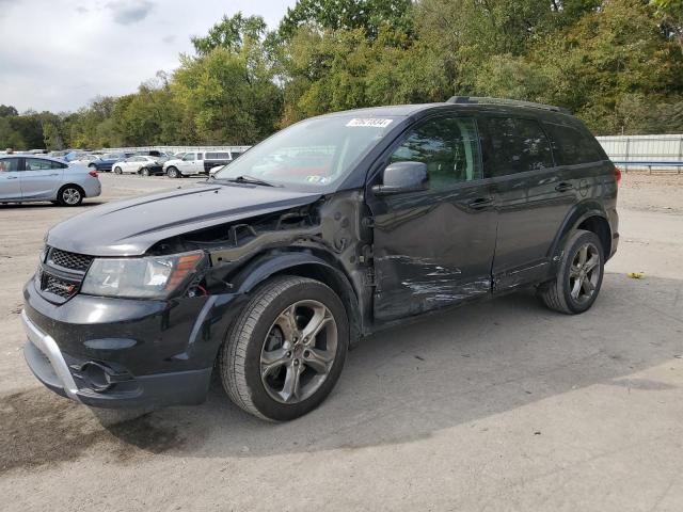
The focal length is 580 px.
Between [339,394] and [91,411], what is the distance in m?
1.46

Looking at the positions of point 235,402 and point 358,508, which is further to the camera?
point 235,402

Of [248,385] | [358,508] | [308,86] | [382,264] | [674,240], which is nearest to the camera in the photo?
[358,508]

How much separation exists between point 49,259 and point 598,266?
4.42 metres

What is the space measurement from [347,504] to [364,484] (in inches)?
6.2

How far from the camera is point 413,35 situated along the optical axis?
58.3m

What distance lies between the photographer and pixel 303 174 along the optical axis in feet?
12.3

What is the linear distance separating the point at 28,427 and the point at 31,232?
9001 millimetres

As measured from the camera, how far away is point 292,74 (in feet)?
197

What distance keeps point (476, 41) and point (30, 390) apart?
44549mm

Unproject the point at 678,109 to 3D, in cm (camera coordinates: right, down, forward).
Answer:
(1772, -772, 3070)

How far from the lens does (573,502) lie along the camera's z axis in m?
2.48

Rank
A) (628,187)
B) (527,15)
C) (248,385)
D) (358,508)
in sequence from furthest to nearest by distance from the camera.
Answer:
(527,15) → (628,187) → (248,385) → (358,508)

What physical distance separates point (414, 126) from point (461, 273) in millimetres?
1044

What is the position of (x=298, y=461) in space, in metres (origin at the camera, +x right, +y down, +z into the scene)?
(-0.21, 1.00, 2.83)

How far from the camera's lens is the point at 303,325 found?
129 inches

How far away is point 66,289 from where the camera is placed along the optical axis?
2.92 meters

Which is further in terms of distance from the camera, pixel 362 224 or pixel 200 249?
pixel 362 224

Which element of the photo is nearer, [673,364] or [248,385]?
[248,385]

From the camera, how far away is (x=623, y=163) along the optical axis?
1038 inches

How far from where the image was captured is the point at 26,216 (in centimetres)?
1387

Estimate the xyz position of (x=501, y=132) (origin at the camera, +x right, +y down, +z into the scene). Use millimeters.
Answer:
(1201, -928, 4391)

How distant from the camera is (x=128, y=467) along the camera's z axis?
9.21ft
